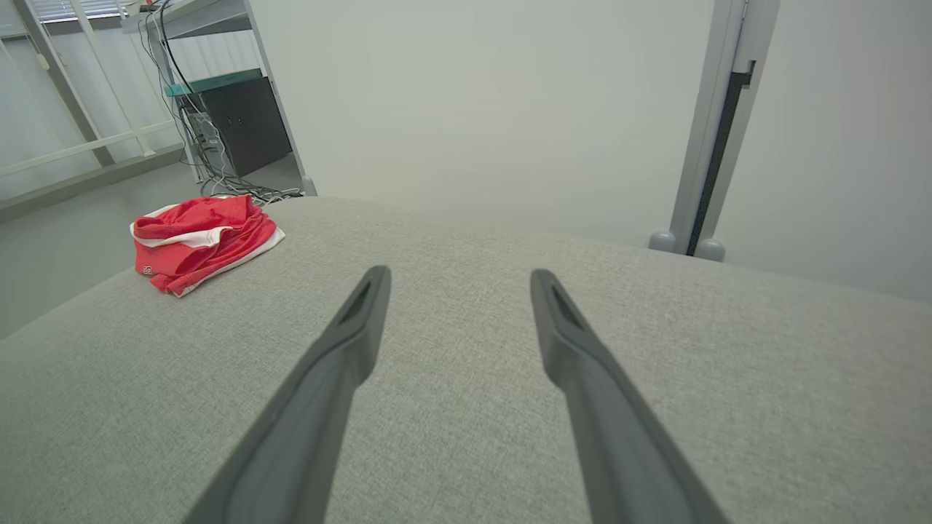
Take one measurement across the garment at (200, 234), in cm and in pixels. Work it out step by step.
Physical size ~ 15.1 cm
Edge pixels: (136, 269), (255, 206)
Apparent size = sqrt((255 - 136)**2 + (269 - 206)**2) = 135 px
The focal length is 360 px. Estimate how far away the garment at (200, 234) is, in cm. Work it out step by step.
Distance from the camera = focal length * physical size / apparent size = 360 * 15.1 / 135 = 40.3 cm
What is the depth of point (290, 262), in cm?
37.7
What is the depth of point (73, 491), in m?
0.196
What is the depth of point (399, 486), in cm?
17.4
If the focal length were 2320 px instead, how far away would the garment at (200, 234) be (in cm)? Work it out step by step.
Distance from the camera = focal length * physical size / apparent size = 2320 * 15.1 / 135 = 259.5 cm
